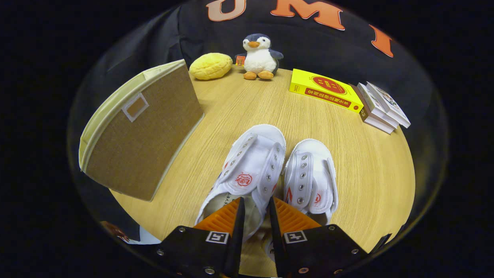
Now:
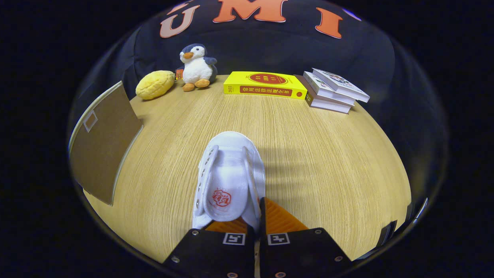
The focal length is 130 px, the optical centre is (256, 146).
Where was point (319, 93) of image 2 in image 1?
[373, 111]
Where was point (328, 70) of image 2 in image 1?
[380, 86]
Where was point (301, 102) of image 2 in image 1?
[356, 115]
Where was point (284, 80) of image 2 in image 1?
[343, 90]
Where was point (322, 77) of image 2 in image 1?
[376, 94]
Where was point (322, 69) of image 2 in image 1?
[375, 84]
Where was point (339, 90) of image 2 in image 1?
[389, 112]
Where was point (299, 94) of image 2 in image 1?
[356, 107]
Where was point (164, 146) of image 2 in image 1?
[232, 136]
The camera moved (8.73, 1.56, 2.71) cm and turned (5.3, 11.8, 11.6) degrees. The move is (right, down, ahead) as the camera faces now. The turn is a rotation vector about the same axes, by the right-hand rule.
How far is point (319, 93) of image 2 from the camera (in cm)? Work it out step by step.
Match in image 1: (373, 111)
Lens distortion: too large to triangulate
Estimated depth ≈ 32.2 cm
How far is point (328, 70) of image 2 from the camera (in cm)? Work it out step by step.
Match in image 1: (380, 86)
Lens distortion: too large to triangulate
Estimated depth ≈ 46.5 cm
